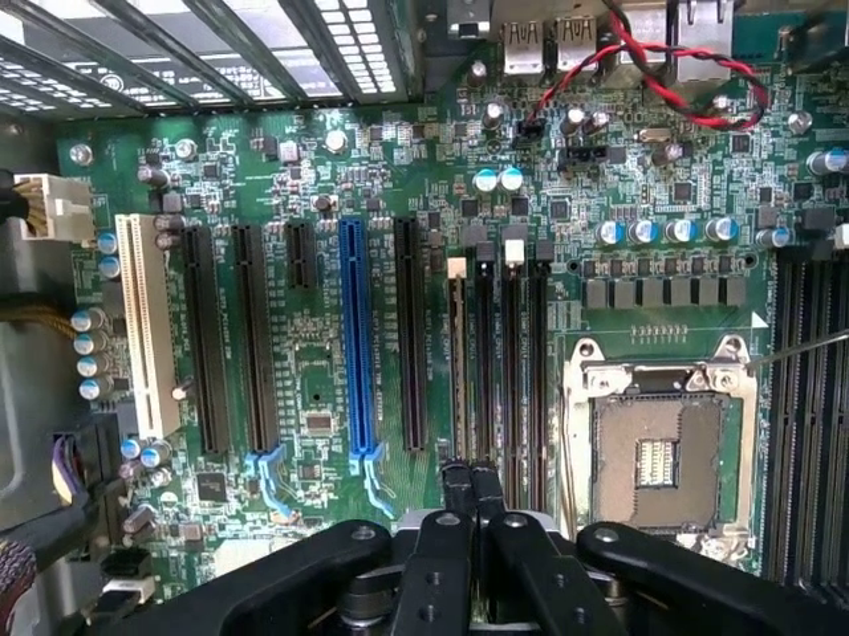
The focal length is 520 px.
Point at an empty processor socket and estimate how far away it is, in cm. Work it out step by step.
Position in the image: (657, 456)
Edge pixels: (568, 433), (756, 435)
Size in the image = √((756 − 568)² + (435 − 433)²) = 188 px
Physical size ≈ 7.4 cm
Depth = focal length × physical size / size in the image = 520 × 7.4 / 188 = 20.5 cm
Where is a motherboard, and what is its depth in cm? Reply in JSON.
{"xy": [319, 199], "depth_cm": 19.6}
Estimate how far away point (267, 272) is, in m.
0.204
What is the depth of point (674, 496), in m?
0.207
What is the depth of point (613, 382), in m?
0.199
